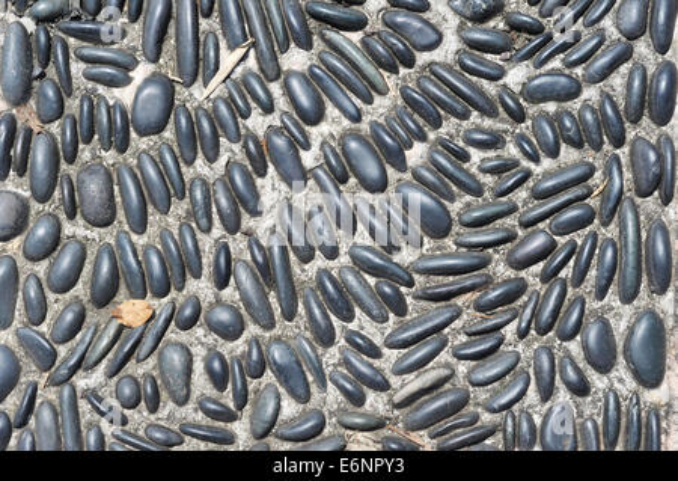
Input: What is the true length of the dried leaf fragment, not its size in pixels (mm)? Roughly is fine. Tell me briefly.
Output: Looks like 29 millimetres.
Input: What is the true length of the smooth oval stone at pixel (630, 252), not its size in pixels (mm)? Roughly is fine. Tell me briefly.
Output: Looks like 73 millimetres.
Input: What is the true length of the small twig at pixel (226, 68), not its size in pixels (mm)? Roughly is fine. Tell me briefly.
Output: Looks like 56 millimetres.
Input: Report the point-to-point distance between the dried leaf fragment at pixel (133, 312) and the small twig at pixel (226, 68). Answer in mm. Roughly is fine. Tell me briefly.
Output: Straight line: 185 millimetres.
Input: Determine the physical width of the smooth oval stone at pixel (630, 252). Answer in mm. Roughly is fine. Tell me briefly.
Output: Just about 15 millimetres.
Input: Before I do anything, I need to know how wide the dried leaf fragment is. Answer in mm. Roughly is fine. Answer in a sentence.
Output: That'd be about 18 millimetres.
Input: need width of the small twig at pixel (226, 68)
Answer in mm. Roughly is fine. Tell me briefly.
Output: Approximately 9 millimetres.
